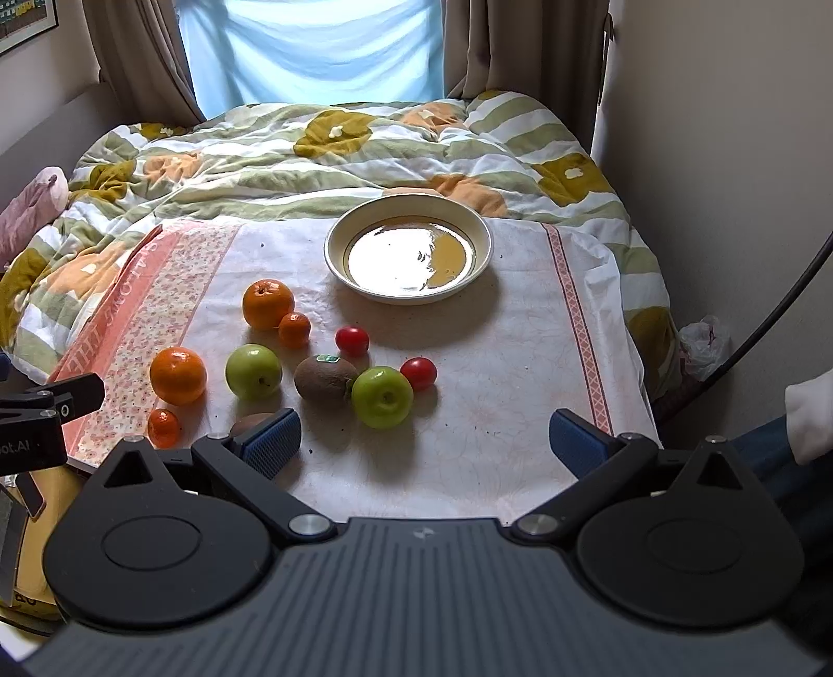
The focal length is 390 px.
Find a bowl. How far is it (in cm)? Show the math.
Pixel: (406, 248)
Edge pixels: (324, 248), (492, 248)
Span in the image = 492 - 324 = 168 px
Actual span ≈ 19.9 cm
Distance = focal length × actual span / span in the image = 390 × 19.9 / 168 = 46.2 cm
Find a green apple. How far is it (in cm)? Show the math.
Pixel: (383, 393)
Edge pixels: (359, 375), (403, 419)
Span in the image = √((403 - 359)² + (419 - 375)²) = 62 px
Actual span ≈ 5.2 cm
Distance = focal length × actual span / span in the image = 390 × 5.2 / 62 = 32.7 cm
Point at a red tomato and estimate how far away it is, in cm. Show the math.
Pixel: (420, 372)
Edge pixels: (410, 358), (430, 386)
Span in the image = √((430 - 410)² + (386 - 358)²) = 34 px
Actual span ≈ 3.1 cm
Distance = focal length × actual span / span in the image = 390 × 3.1 / 34 = 35.6 cm
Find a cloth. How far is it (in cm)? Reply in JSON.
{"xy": [542, 50], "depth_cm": 110.3}
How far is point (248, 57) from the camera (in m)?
1.295
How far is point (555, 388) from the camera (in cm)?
36.0
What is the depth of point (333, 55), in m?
1.331
